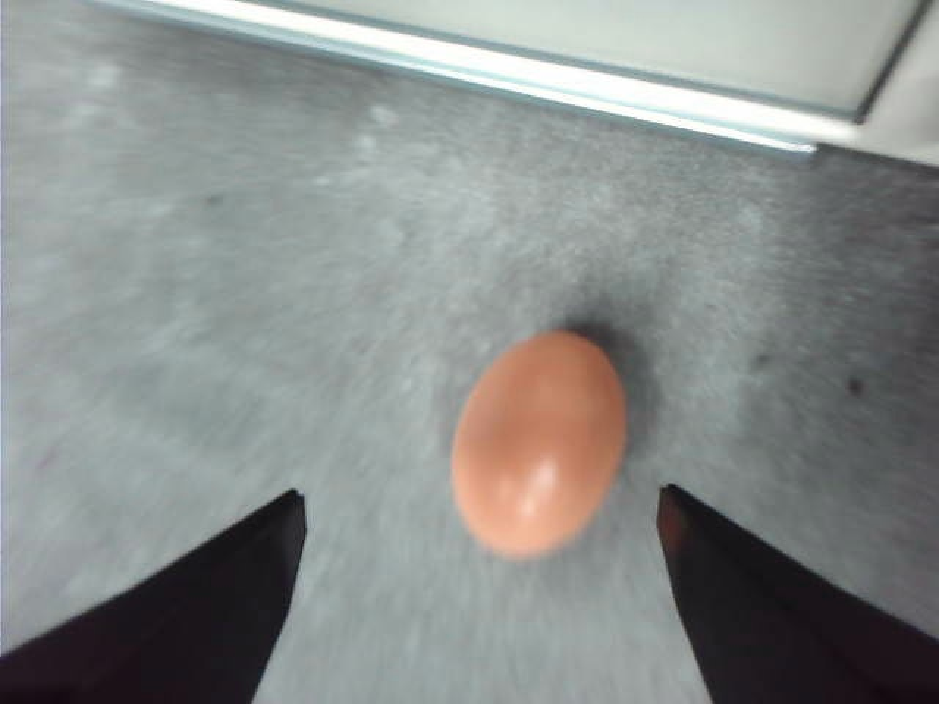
How far off is the egg located at x=539, y=440 from the hand's fingertips?
[A] 40 millimetres [B] 181 millimetres [C] 85 millimetres
Answer: [A]
